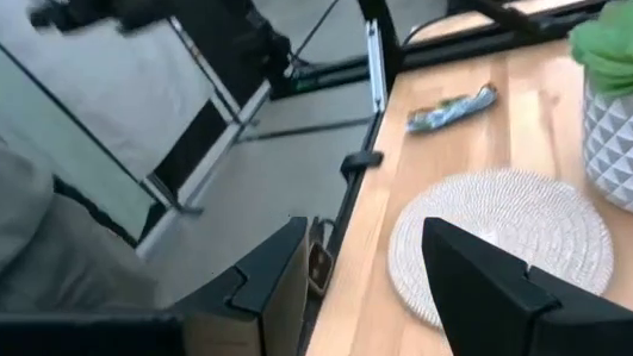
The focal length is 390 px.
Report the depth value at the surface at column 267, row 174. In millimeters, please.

2250 mm

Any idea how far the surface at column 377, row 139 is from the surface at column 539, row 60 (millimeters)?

266 mm

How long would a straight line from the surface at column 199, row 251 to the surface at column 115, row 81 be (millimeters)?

1027 mm

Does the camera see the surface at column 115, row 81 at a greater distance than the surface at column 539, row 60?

yes

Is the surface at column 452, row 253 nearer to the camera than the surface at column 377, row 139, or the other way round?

the surface at column 452, row 253

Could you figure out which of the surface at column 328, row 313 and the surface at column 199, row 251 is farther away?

the surface at column 199, row 251

